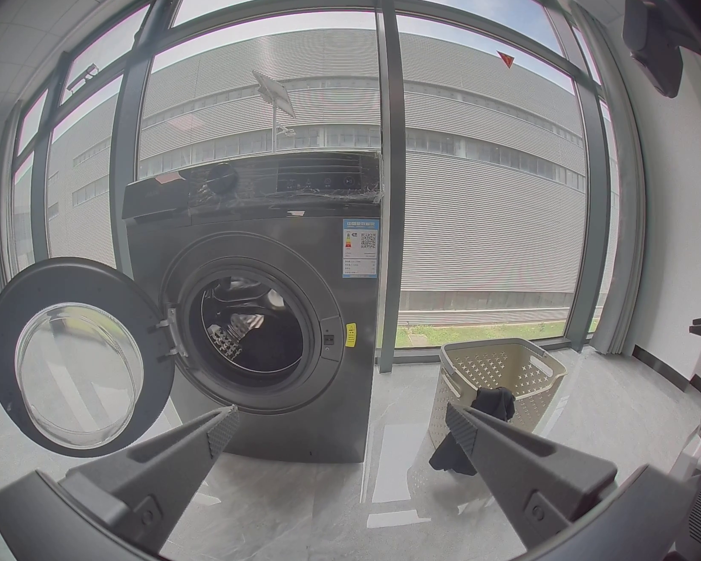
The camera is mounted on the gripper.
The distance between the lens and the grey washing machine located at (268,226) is 15.4 in.
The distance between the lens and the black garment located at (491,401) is 16.3 in.
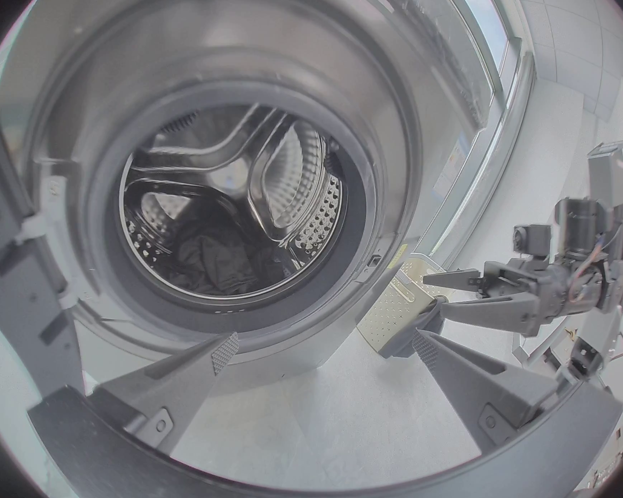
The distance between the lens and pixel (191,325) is 8.8 in.
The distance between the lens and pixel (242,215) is 17.1 in.
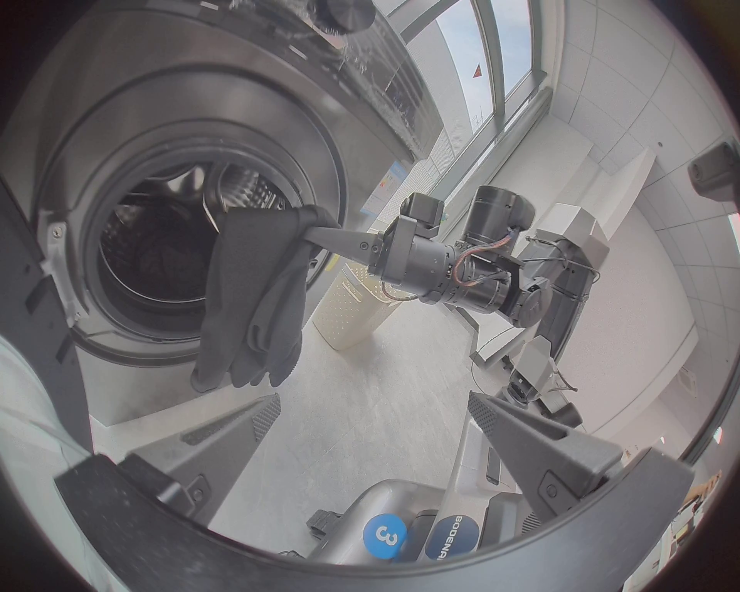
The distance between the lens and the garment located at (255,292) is 6.8 in.
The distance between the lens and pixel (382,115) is 8.1 in.
